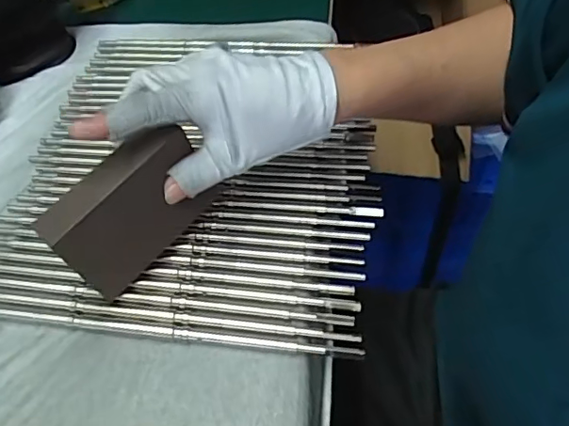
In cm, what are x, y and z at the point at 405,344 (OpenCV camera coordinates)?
(10.3, 11.3, 47.5)

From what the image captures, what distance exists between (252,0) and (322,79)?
0.394m

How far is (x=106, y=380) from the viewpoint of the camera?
0.311 metres

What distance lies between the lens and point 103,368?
0.316m

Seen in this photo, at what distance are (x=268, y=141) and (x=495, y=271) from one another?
13.5 centimetres

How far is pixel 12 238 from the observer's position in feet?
1.235

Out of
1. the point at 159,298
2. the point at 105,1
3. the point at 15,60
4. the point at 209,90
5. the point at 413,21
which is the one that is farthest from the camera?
the point at 413,21

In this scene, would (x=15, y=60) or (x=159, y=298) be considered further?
(x=15, y=60)

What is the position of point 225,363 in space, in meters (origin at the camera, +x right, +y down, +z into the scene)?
(-0.035, 0.087, 0.314)

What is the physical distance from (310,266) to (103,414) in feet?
0.485

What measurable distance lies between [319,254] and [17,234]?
0.217m

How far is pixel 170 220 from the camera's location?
32.3 cm

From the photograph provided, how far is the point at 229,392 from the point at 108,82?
301 millimetres

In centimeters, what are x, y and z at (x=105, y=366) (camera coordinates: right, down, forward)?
(-10.6, 9.1, 31.7)

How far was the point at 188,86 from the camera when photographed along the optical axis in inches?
11.39

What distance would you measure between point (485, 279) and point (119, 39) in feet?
1.302

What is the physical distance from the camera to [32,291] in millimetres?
349

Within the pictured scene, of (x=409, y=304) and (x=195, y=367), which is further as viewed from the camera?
(x=409, y=304)

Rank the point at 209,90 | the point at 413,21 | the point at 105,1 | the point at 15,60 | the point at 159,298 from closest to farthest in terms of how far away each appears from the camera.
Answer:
the point at 209,90 < the point at 159,298 < the point at 15,60 < the point at 105,1 < the point at 413,21

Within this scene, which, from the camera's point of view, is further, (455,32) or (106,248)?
(455,32)

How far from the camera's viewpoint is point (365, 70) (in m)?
0.325

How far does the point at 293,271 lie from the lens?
34.3 cm

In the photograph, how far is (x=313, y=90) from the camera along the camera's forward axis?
0.306 m
